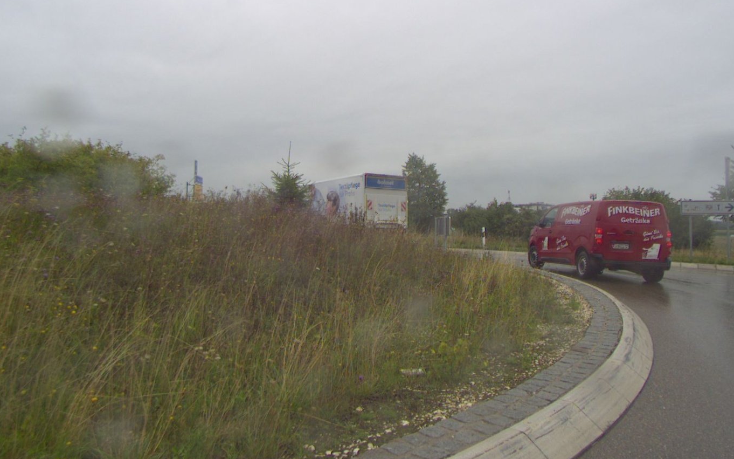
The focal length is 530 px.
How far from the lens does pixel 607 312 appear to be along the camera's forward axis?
296 inches

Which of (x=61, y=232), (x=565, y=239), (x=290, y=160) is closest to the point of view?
(x=61, y=232)

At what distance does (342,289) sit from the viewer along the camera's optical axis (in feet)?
23.2

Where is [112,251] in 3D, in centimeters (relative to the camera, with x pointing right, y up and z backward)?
(-298, -25, -600)

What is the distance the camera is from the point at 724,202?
20.8 metres

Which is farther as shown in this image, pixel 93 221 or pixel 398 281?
pixel 398 281

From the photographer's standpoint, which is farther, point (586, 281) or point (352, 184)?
point (352, 184)

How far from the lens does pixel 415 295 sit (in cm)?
798

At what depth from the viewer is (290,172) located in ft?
39.2

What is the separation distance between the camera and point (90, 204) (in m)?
7.13

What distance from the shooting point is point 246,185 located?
1108 centimetres

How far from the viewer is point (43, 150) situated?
389 inches

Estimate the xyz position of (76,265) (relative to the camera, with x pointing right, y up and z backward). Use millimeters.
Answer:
(-3138, -376, -5494)

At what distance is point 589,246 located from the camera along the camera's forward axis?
1320cm

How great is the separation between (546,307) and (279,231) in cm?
409

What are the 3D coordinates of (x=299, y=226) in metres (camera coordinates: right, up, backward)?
(-1.12, 0.05, -8.62)

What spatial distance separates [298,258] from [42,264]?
314cm

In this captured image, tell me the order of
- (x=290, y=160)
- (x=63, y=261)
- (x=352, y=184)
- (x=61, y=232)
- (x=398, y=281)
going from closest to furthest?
(x=63, y=261), (x=61, y=232), (x=398, y=281), (x=290, y=160), (x=352, y=184)

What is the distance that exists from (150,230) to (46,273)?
6.04 ft

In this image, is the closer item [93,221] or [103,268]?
[103,268]

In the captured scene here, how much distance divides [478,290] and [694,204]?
56.1ft

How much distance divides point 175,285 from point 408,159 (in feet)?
114

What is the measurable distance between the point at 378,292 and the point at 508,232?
1098 inches
